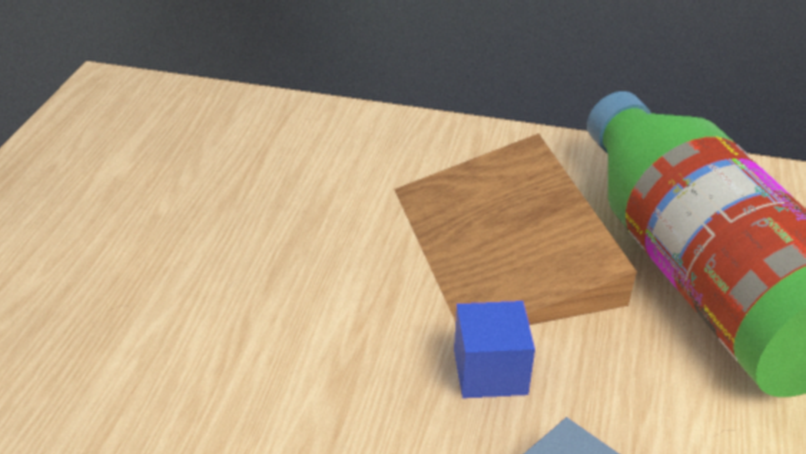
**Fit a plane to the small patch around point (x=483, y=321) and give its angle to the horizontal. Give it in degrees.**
~0 degrees.

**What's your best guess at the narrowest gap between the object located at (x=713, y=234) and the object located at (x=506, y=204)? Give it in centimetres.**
~0.9 cm.

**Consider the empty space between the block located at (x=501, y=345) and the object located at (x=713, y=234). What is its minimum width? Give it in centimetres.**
~7.0 cm.

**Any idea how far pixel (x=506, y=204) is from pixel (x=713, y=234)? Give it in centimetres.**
~11.0 cm.

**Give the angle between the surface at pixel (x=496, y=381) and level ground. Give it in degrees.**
~90 degrees.

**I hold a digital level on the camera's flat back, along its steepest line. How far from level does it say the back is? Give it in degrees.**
~51 degrees.

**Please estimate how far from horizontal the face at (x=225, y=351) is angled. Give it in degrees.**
~0 degrees.

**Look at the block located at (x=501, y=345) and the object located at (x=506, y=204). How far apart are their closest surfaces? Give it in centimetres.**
~0.7 cm.

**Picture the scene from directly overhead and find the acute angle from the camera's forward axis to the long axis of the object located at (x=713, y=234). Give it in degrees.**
~20 degrees.

